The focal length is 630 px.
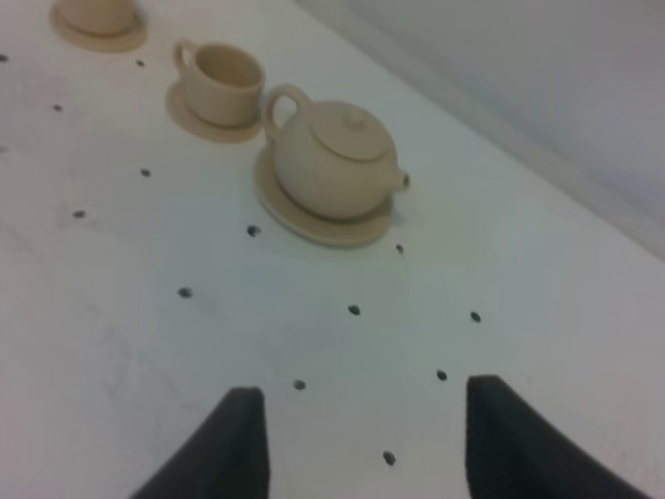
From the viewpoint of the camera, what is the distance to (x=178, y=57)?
47.8cm

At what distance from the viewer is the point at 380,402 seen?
380 mm

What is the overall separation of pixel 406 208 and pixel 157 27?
0.255 metres

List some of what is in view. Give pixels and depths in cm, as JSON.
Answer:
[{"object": "teapot", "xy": [338, 155], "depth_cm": 40.7}]

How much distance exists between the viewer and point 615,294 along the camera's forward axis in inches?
20.32

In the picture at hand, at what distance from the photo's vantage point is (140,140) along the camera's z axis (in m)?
0.443

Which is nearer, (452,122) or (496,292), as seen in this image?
(496,292)

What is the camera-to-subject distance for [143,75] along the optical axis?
1.594ft

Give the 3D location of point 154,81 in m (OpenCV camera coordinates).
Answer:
(-0.138, -0.128, 0.485)

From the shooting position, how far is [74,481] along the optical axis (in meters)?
0.298

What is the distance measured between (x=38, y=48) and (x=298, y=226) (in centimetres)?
23.3

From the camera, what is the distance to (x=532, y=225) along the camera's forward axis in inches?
21.14

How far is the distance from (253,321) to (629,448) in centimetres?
26.3

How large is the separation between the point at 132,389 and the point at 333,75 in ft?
1.144

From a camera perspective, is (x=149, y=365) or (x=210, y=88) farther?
(x=210, y=88)

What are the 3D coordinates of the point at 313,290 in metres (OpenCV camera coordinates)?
(-0.014, 0.026, 0.414)

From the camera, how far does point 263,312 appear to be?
390mm

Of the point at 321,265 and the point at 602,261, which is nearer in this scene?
the point at 321,265
